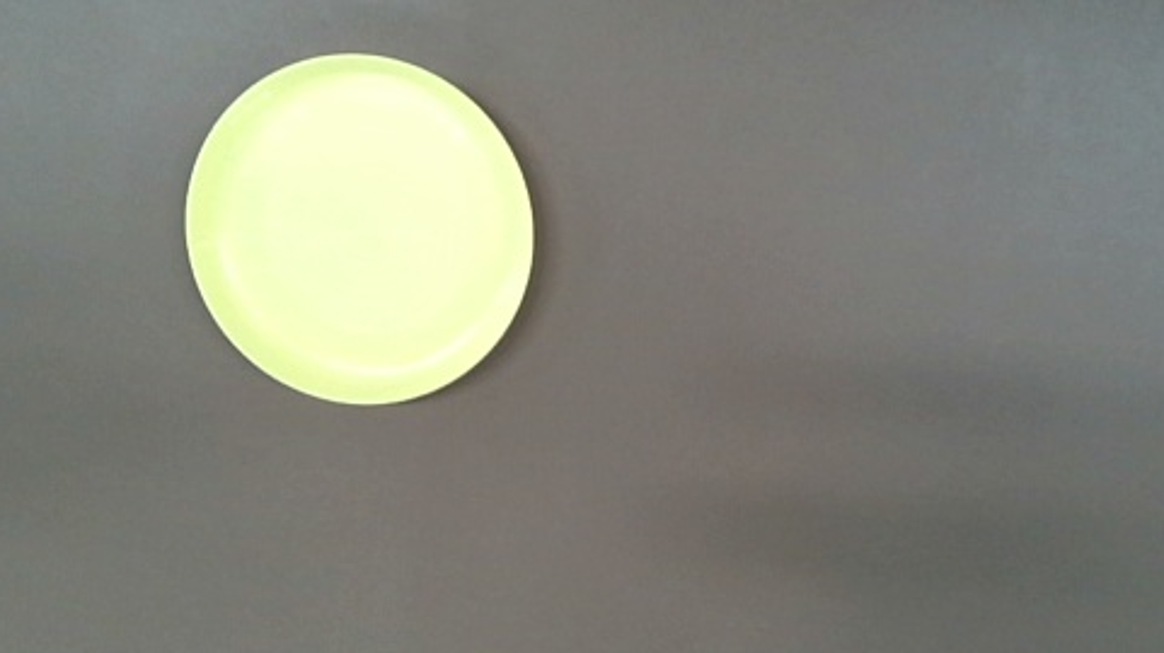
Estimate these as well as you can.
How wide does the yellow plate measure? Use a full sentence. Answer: The yellow plate has a width of 18.6 cm.
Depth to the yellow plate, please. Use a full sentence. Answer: The yellow plate appears at a camera distance of 51.1 cm.
